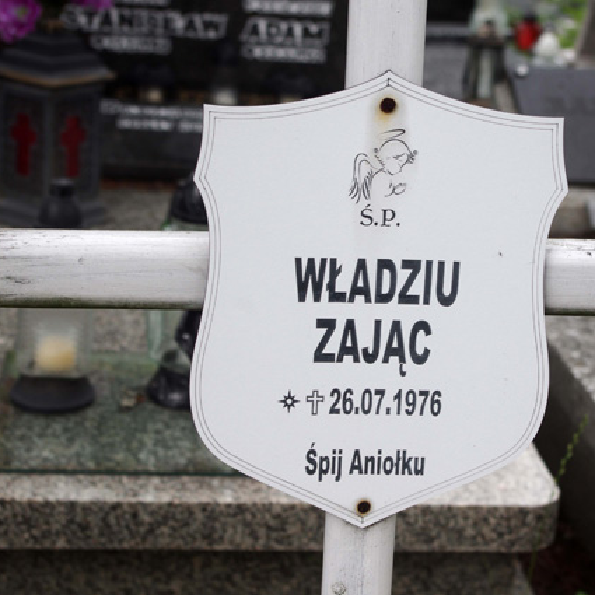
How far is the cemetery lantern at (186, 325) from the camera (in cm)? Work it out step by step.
Edges: (192, 175), (164, 406)
True span ≈ 35.6 cm
Span in pixels = √((192 − 164)² + (406 − 175)²) = 233 px
Focal length ≈ 1490 px
Distance from the camera = focal length × true span / span in pixels = 1490 × 35.6 / 233 = 227.7 cm
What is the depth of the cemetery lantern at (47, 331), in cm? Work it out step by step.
Edges: (52, 180), (51, 414)
True span ≈ 35.1 cm
Span in pixels = √((52 − 51)² + (414 − 180)²) = 234 px
Distance from the camera = focal length × true span / span in pixels = 1490 × 35.1 / 234 = 223.5 cm
